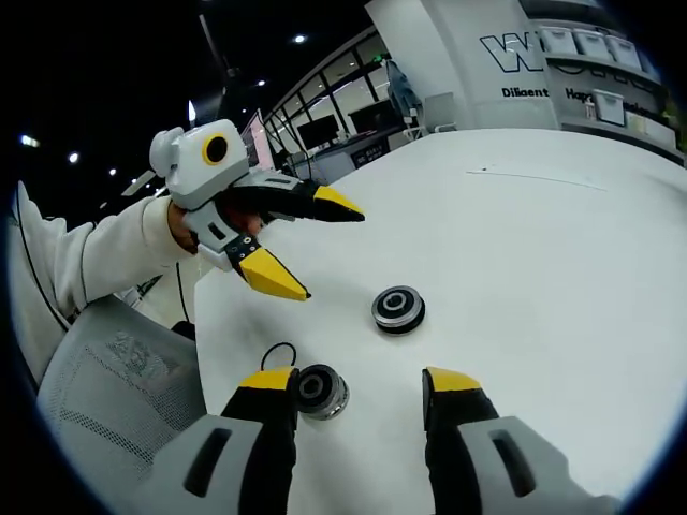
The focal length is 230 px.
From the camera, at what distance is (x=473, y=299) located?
0.559 ft

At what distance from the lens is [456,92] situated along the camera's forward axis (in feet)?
5.121

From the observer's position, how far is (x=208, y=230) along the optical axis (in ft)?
0.484

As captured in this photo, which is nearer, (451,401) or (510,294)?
(451,401)

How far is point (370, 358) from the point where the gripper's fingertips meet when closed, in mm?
45

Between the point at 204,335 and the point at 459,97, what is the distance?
2498mm

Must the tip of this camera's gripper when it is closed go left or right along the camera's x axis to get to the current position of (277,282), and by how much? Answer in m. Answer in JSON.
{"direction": "left", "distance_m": 0.048}

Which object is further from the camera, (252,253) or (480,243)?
(480,243)

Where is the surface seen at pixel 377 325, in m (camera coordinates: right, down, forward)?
(0.020, 0.050, 0.182)

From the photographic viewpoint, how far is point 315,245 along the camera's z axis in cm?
38.0

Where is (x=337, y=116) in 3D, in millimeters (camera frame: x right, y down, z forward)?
(-290, -2836, 3686)

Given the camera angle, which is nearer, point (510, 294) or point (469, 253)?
point (510, 294)

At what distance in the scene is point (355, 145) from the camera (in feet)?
6.425

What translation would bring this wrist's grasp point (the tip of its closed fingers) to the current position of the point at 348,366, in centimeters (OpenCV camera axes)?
(-0.8, 2.0, 4.4)

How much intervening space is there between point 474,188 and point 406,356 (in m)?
0.307

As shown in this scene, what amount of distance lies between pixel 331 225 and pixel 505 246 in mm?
302

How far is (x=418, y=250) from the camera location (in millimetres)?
255

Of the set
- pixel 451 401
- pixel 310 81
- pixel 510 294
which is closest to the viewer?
pixel 451 401

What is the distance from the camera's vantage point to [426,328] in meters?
0.169

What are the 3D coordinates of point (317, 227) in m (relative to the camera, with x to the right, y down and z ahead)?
(-0.070, -0.072, 0.441)

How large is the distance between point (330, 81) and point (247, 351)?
14.982 feet

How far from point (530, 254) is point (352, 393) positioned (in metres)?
0.206

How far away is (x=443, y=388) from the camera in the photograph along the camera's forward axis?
0.072 meters

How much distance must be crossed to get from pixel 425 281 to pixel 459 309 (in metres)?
0.050

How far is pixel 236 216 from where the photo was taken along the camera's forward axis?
0.672 ft

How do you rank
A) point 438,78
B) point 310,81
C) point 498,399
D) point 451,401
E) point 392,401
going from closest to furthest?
point 451,401 < point 498,399 < point 392,401 < point 438,78 < point 310,81

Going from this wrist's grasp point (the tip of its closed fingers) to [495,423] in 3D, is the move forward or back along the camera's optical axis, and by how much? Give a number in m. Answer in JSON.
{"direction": "back", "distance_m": 0.082}
